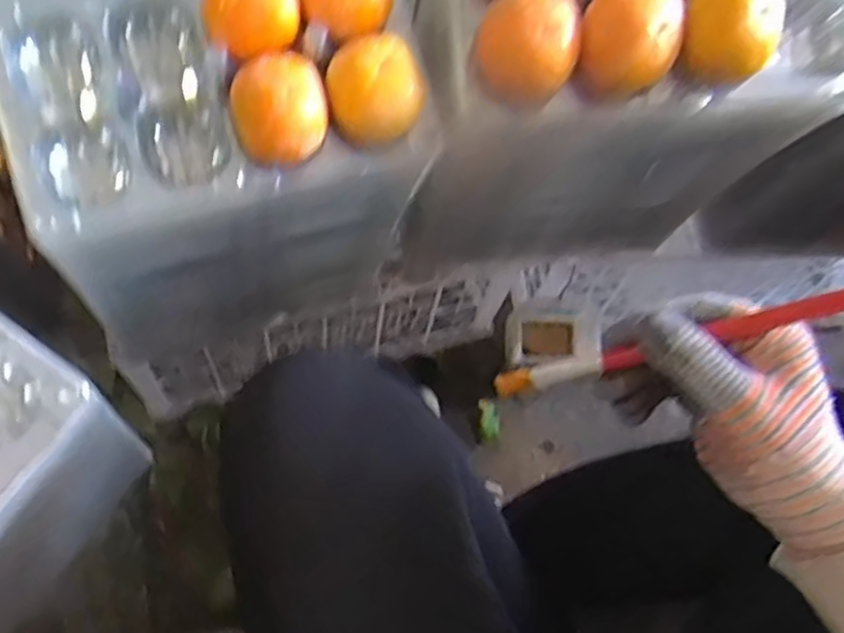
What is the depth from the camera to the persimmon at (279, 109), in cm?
39.3
